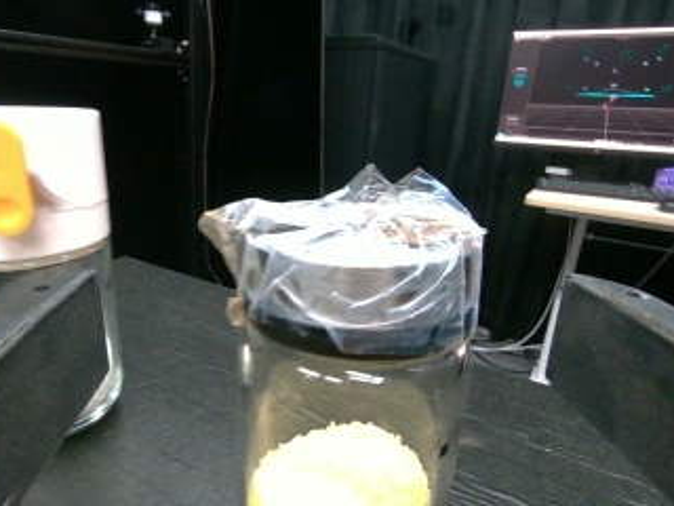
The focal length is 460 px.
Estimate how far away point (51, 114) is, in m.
0.144
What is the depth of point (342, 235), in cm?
9.7
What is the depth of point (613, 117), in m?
1.354
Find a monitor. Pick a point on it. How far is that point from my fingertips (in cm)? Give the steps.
Where the fingertips would meet: pixel (319, 288), depth ≈ 11.2 cm
Monitor: pixel (618, 89), depth ≈ 133.7 cm
Ahead = object depth - fingertip depth = 133.7 - 11.2 = 122.5 cm
Right of the fingertips ≈ 98.2 cm
Down from the fingertips ≈ -49.5 cm
Total distance = √(ahead² + right² + down²) = √(122.5² + 98.2² + (-49.5)²) = 164.6 cm
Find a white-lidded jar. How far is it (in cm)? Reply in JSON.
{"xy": [7, 159], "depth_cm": 13.1}
